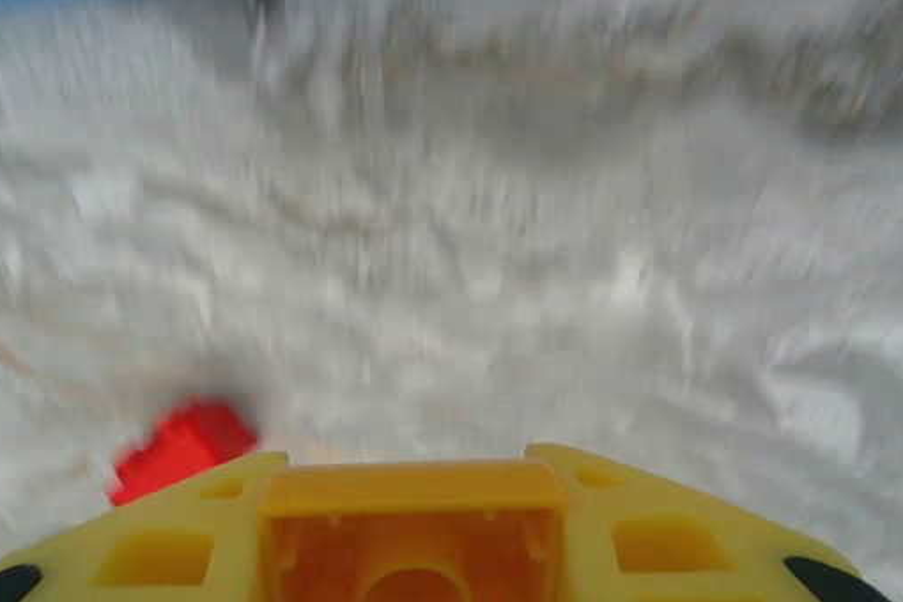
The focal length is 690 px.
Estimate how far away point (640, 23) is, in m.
0.217
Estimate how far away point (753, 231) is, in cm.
21.3
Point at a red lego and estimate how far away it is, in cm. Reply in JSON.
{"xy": [204, 434], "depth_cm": 19.2}
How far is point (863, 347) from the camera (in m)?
0.209
